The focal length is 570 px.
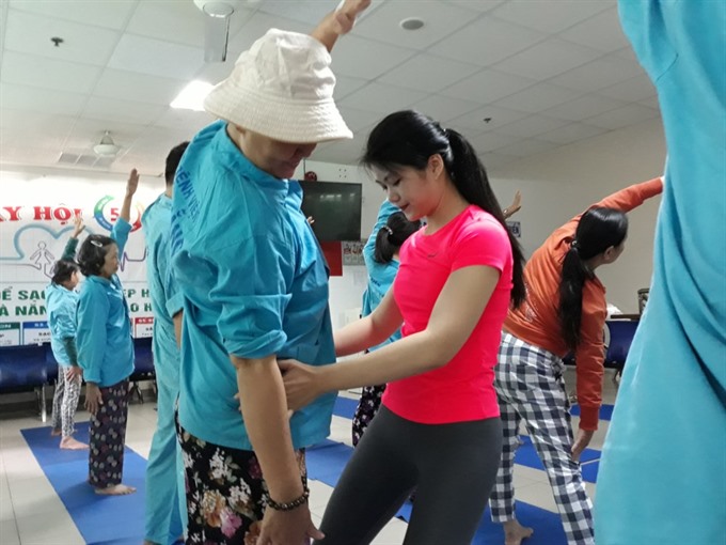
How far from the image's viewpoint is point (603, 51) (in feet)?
16.4

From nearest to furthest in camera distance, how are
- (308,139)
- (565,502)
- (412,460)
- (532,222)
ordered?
(308,139) < (412,460) < (565,502) < (532,222)

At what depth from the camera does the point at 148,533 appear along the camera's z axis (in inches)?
100

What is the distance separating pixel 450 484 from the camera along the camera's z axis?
3.89 feet

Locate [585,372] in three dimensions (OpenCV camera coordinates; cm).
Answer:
(88, 40, 228)

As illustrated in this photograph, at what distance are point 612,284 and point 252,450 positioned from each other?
7.97 meters

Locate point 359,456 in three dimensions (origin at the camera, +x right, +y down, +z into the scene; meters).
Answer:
(-0.01, 0.43, 1.35)

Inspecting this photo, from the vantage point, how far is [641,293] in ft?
22.6

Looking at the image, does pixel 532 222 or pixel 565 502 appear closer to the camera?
pixel 565 502

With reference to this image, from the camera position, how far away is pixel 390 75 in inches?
211

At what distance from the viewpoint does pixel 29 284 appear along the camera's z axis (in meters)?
7.22

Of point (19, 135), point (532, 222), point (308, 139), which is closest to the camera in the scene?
point (308, 139)

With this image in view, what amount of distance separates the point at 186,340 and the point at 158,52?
4.26 m

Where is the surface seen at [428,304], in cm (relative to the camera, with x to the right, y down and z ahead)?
(15, 7, 131)

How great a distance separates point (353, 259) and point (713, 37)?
840cm

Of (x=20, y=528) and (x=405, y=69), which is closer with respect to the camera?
(x=20, y=528)

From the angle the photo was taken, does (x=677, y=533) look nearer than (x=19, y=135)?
Yes

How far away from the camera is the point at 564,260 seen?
227cm

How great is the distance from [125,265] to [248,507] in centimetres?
746

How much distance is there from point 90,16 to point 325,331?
393 cm

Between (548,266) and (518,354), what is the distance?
38 cm

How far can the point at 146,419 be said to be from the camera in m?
6.02

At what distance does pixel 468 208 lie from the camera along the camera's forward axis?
1.34 metres
